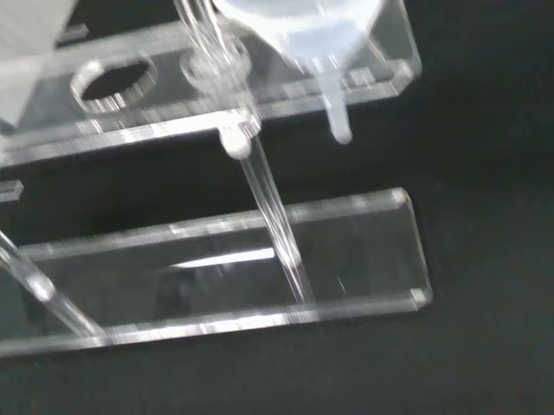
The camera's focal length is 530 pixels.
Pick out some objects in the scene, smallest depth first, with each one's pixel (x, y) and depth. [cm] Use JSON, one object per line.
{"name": "translucent plastic funnel", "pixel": [321, 37], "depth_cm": 22.3}
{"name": "clear glass tube", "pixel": [255, 168], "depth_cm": 33.0}
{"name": "clear acrylic rack", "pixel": [273, 264], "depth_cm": 41.5}
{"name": "clear glass tube", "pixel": [19, 266], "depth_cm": 41.5}

